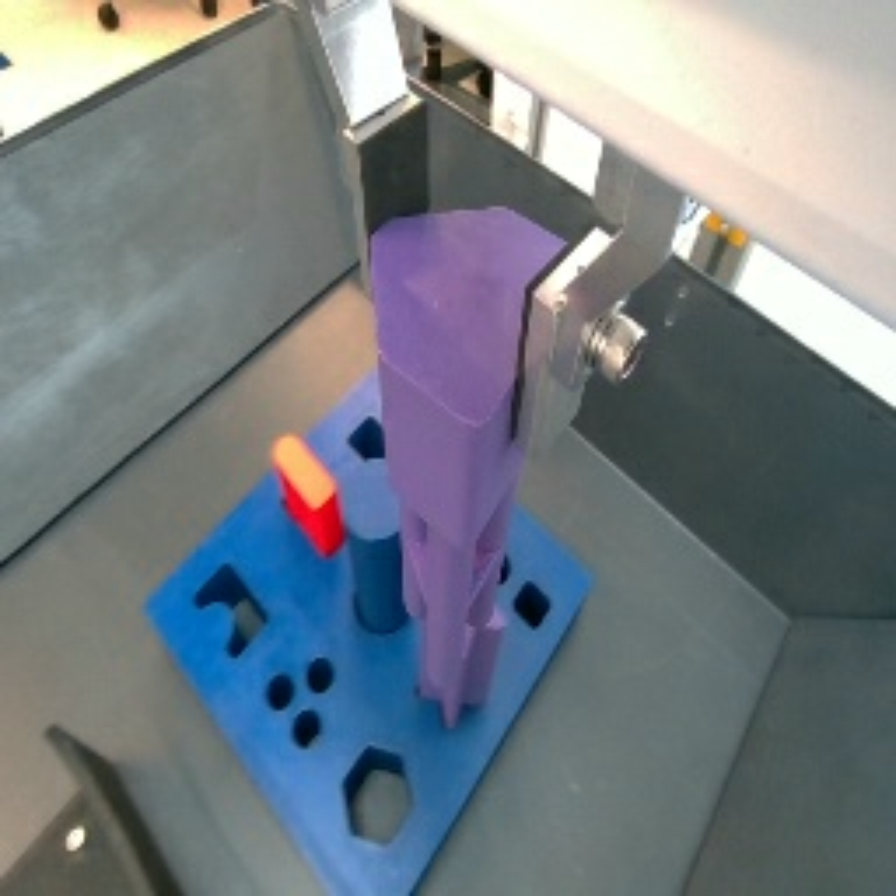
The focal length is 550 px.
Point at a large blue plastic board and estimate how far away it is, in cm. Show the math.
Position in the image: (323, 715)
Opposite edges: (189, 561), (499, 744)
Apparent size = √((499 − 189)² + (744 − 561)²) = 360 px
Actual size ≈ 23.8 cm
Distance from the camera = focal length × actual size ÷ apparent size = 550 × 23.8 ÷ 360 = 36.4 cm
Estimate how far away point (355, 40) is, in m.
0.126
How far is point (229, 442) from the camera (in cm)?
50.1
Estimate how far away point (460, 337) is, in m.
0.124
